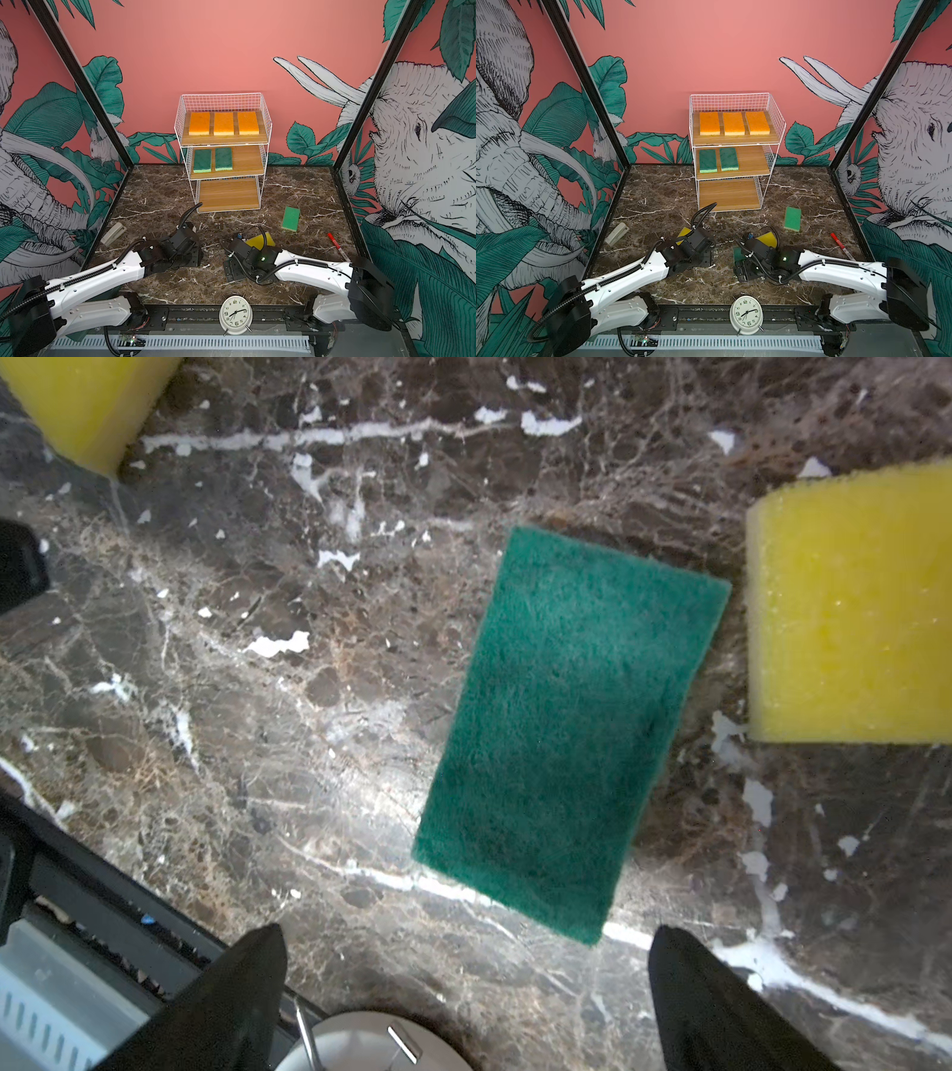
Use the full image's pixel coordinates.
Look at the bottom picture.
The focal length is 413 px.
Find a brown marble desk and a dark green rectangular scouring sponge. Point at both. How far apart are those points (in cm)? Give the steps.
Brown marble desk: at (262, 656), depth ≈ 18.5 cm
Dark green rectangular scouring sponge: at (569, 731), depth ≈ 13.7 cm
Offset in the image plane ≈ 12.9 cm
Depth offset = 18.5 - 13.7 = 4.8 cm
Straight-line distance = √(offset in the image plane² + depth offset²) = √(12.9² + 4.8²) = 13.8 cm
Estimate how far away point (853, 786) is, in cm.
13.1
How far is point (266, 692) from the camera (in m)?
0.186
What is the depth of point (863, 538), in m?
0.111
